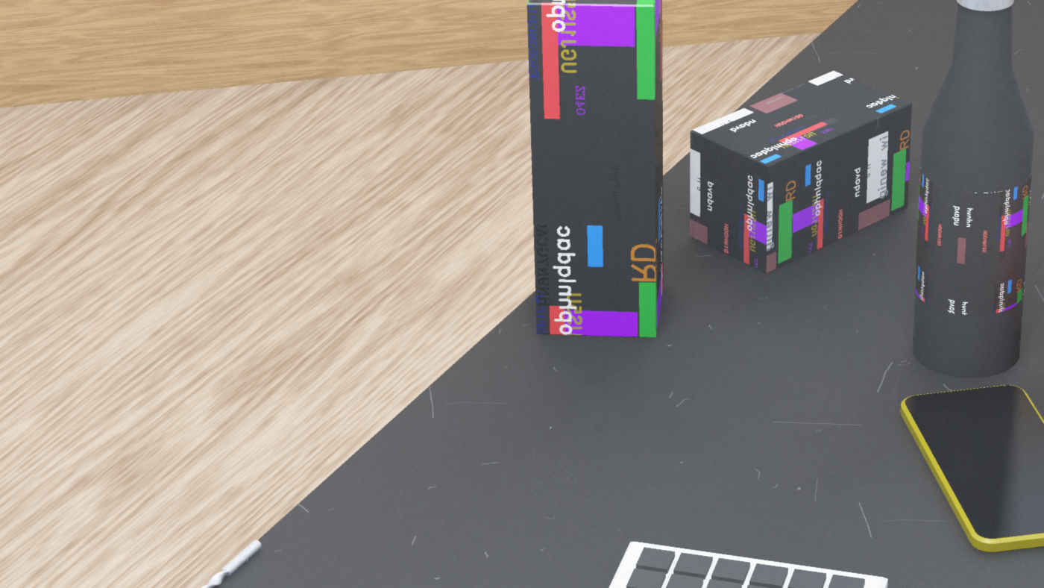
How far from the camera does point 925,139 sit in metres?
1.539

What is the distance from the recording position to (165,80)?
13.117ft

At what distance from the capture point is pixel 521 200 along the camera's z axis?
3.689 metres

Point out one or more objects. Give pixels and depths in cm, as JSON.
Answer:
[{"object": "box", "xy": [799, 170], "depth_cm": 168.2}]

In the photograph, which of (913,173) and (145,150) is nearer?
(913,173)

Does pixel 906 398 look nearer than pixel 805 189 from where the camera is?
Yes

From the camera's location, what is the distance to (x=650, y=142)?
1573 mm

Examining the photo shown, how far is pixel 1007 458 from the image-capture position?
1.497m

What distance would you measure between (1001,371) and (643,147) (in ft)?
0.772

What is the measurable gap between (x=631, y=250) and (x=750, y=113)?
0.533ft

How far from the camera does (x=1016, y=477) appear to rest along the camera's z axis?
1.481 m

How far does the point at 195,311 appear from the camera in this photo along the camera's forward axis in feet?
11.343

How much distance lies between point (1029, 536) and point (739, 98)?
8.319 ft

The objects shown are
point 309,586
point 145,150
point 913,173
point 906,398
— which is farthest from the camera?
point 145,150

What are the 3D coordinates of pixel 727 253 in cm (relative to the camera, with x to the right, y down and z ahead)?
(12.3, -2.4, 171.7)

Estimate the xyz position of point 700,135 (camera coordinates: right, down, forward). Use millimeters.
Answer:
(106, -94, 1699)

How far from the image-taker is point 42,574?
297.8cm

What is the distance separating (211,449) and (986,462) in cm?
178.9
